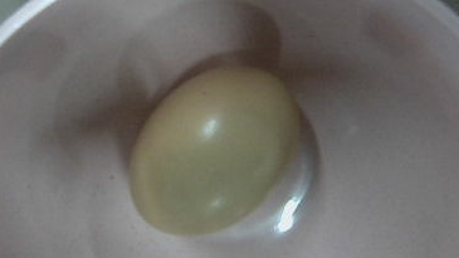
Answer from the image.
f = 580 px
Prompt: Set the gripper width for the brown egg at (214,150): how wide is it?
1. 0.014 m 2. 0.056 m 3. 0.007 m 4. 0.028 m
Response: 2. 0.056 m

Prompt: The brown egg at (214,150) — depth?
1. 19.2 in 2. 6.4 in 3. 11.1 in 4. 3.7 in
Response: 2. 6.4 in

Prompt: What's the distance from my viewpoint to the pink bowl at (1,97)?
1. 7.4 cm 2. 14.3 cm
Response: 2. 14.3 cm

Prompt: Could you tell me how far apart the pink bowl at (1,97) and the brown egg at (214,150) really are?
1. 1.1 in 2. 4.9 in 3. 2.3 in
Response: 3. 2.3 in

